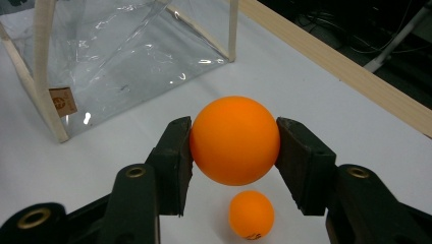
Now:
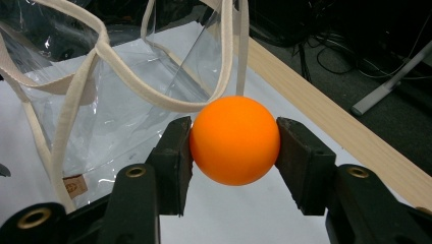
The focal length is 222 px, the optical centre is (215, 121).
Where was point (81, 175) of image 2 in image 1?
[68, 88]
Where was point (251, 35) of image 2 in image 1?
hidden
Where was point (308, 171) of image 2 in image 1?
on the gripper
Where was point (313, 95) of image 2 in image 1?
[307, 39]
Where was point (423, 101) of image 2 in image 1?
[412, 74]
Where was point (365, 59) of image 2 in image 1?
[355, 36]
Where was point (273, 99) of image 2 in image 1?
[268, 39]
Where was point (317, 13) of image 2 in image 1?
out of view
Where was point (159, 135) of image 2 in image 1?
[151, 69]
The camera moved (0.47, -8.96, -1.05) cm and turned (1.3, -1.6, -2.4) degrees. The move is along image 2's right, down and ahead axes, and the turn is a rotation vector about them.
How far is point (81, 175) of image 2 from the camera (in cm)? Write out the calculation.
In image 1: (68, 88)
Lens distortion: small
With the camera's turn undone = (68, 88) rotated by (-1.3, 1.6, 2.4) degrees = (79, 88)
Parallax in y = 88 - 175 = -87 px
Pixels from centre = 88 - 121 = -33 px
Depth = (focal length * move down - pixels from centre * move ahead) / parallax = (222 * (-8.96) - (-33) * (-1.05)) / (-87) = (-1989.12 - 34.65) / (-87) = -2023.77 / (-87) = 23.3 cm
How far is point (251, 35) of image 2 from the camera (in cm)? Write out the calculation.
In image 1: hidden, so can't triangulate
Depth by eye ≈ 161.7 cm
